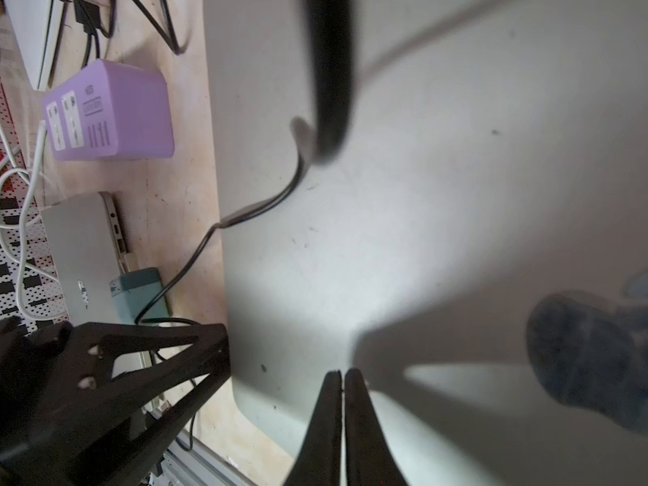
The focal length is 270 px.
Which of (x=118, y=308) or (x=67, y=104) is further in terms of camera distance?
(x=118, y=308)

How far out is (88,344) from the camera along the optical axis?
15.4 centimetres

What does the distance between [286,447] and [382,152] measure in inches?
5.77

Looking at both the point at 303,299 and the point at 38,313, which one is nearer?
the point at 303,299

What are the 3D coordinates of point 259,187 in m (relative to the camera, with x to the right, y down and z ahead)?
(-0.027, -0.022, 0.118)

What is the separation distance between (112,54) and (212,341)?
217mm

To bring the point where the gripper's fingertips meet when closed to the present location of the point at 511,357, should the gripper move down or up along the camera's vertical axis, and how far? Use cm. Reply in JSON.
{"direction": "up", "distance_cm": 2.1}

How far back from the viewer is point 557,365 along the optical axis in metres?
0.06

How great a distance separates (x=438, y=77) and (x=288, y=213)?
0.07 metres

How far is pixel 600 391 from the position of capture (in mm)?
60

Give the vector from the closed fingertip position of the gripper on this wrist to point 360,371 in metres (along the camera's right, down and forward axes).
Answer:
(0.008, -0.004, 0.007)

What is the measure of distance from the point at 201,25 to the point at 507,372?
193mm

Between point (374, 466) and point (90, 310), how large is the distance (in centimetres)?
44.0

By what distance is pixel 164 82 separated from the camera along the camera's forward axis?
17.5cm

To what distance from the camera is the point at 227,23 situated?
112mm

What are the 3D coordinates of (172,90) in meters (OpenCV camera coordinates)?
(-0.094, -0.089, 0.173)

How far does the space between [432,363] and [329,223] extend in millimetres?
54

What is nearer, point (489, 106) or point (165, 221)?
point (489, 106)

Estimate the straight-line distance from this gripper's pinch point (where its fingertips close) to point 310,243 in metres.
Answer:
0.05

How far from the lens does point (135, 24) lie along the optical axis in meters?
0.19

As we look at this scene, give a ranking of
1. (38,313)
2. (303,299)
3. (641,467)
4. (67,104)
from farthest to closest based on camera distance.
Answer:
(38,313), (67,104), (303,299), (641,467)

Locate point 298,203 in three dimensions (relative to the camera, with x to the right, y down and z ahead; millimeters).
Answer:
(-9, -14, 105)

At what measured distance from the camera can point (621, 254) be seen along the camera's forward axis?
5.3 cm

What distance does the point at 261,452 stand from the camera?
191mm

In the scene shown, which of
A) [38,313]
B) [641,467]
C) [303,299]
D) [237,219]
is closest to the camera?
[641,467]

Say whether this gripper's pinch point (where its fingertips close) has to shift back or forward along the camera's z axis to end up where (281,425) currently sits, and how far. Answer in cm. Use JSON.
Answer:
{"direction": "forward", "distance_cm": 4.9}

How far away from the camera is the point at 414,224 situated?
0.08 meters
